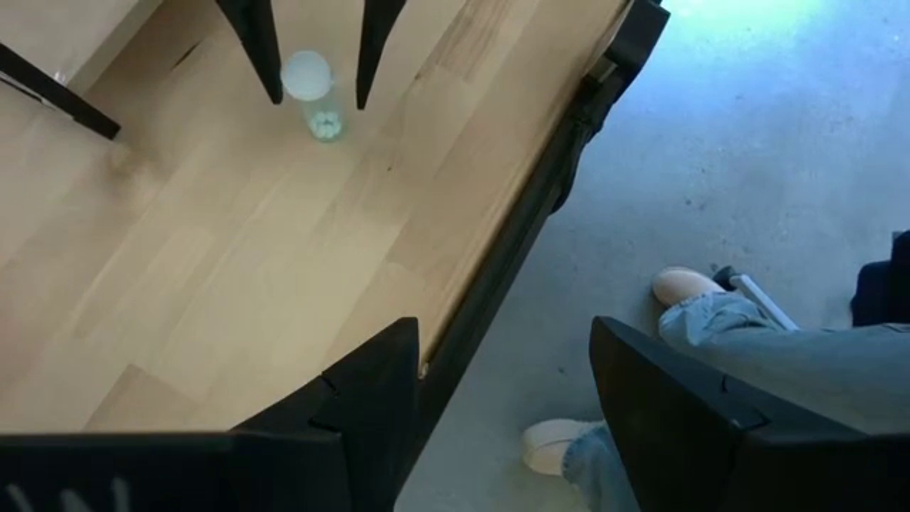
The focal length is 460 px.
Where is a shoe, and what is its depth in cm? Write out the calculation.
Location: (680, 283)
Opposite edges: (653, 292), (707, 276)
Size in the image = √((707 - 653)² + (292 - 276)²) = 56 px
Physical size ≈ 12.6 cm
Depth = focal length · physical size / size in the image = 460 · 12.6 / 56 = 103.5 cm
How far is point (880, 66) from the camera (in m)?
1.364
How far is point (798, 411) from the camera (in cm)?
6.2
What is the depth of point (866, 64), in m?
1.360
